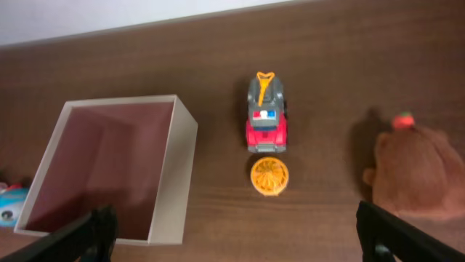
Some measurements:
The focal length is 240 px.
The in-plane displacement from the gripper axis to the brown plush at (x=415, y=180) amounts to 192 mm right and 77 mm down.
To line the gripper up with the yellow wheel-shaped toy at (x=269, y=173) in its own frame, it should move 52 mm right and 118 mm down.
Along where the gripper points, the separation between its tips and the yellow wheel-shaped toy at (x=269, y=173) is 199 mm.
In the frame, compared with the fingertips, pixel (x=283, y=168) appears higher.
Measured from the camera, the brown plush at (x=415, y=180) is 242 mm away.
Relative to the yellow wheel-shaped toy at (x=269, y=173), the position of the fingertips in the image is lower.
